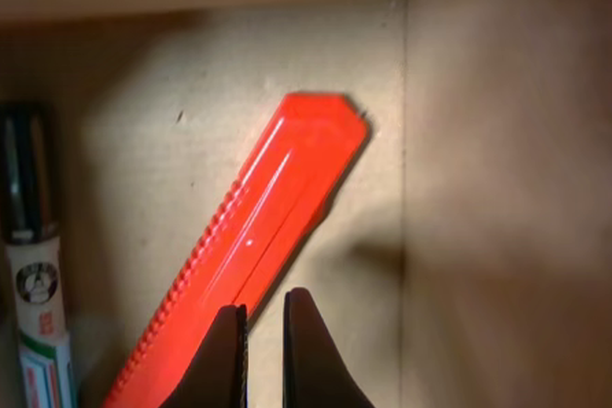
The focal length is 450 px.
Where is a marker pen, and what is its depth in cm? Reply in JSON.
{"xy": [37, 307], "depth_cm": 13.5}
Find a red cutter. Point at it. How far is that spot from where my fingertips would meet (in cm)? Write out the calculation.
Where the fingertips would meet: pixel (251, 337), depth ~ 9.5 cm
Red cutter: pixel (264, 216), depth ~ 12.7 cm
Ahead = object depth - fingertip depth = 12.7 - 9.5 = 3.2 cm
Right of the fingertips ~ 0.3 cm
Down from the fingertips ~ -2.3 cm
Total distance = sqrt(ahead**2 + right**2 + down**2) = sqrt(3.2**2 + 0.3**2 + (-2.3)**2) = 4.0 cm
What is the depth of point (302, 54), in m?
0.120
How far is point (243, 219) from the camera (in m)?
0.128
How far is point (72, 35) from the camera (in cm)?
12.0
